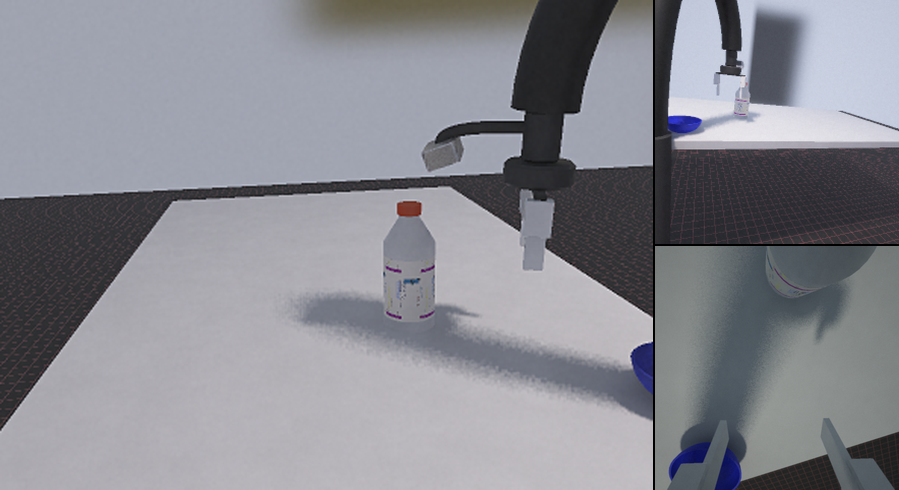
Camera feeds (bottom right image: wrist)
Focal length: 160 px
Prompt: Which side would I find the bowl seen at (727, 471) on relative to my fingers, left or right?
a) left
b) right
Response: a

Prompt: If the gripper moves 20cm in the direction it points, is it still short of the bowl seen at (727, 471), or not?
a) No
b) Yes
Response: a

